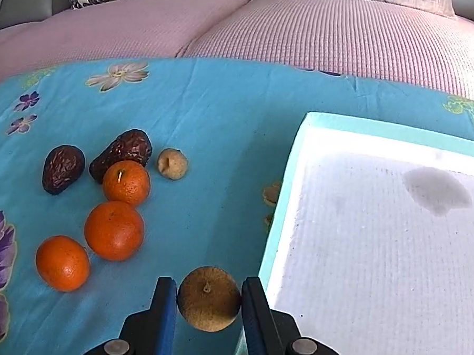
Starting above the small brown fruit @ (208, 294), does the gripper need to move right in the image to reach the dark wrinkled fruit @ (132, 145)?
no

Does dragging the dark wrinkled fruit @ (132, 145) rightward take it away from the middle of the image?
no

Cutting away the image from the top down, is the small brown fruit @ (208, 294) gone before the dark wrinkled fruit @ (132, 145)?
no

